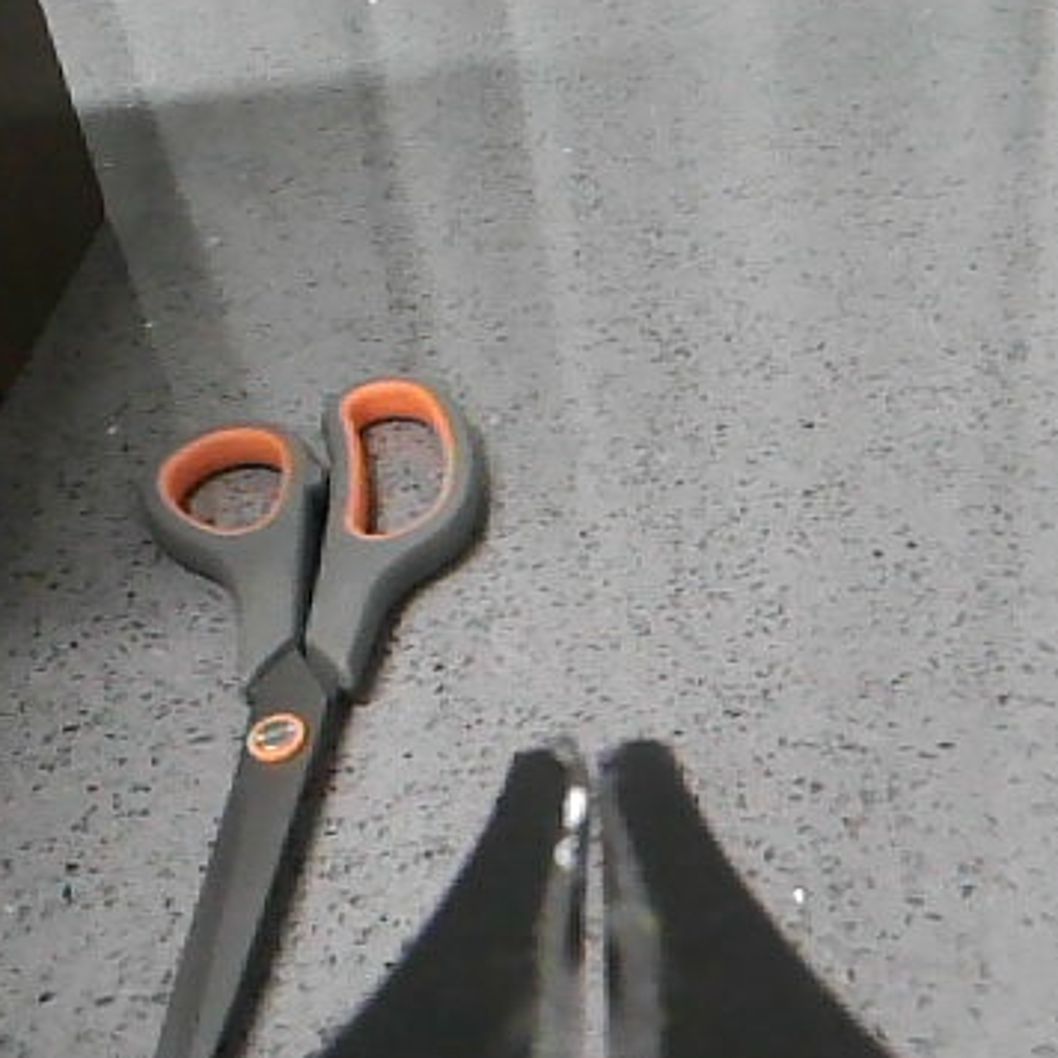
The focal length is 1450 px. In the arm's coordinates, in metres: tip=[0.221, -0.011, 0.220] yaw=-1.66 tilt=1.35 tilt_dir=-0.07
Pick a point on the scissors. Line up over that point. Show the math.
Scissors: at (319, 581)
Spot straight below the gripper: below the picture
Gap right in the picture ≈ -0.066 m
Gap up in the picture ≈ 0.156 m
Picture right, in the arm's axes = (cos(yaw), sin(yaw)) = (cos(-1.66), sin(-1.66)) = (-0.089, -0.996)
Picture up, in the arm's axes = (-sin(yaw), cos(yaw)) = (0.996, -0.089)
Move = gap right × picture right + gap up × picture up = -0.066 × (-0.089, -0.996) + 0.156 × (0.996, -0.089) = (0.161, 0.052) m
Goal = tip + move = (0.221, -0.011) + (0.161, 0.052) = (0.382, 0.041) m
Length of the move = √(0.161² + 0.052²) = 0.169 m
Lined up already (within 0.02 m)? 0.169 ≥ 0.02, so no
